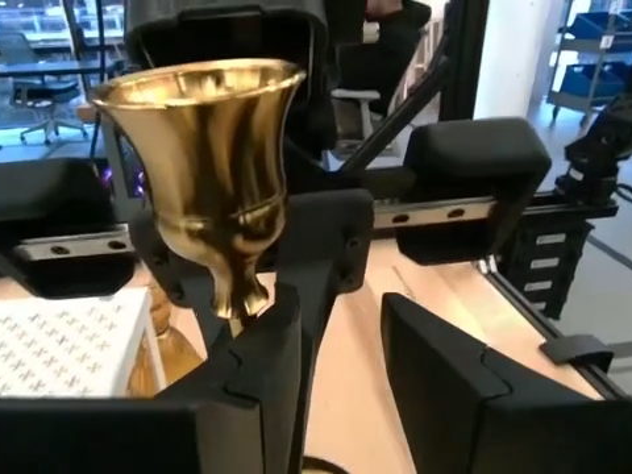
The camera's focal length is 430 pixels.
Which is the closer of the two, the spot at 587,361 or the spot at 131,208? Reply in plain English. From the camera's viewpoint, the closer of the spot at 587,361 and the spot at 131,208 is the spot at 131,208.
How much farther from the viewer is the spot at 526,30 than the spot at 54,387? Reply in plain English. The front-to-back separation from the spot at 54,387 back to the spot at 526,30 is 301.2 cm.
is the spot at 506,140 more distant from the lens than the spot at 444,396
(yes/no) Yes
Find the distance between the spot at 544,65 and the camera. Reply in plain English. The camera is separated from the spot at 544,65 by 342.8 cm.
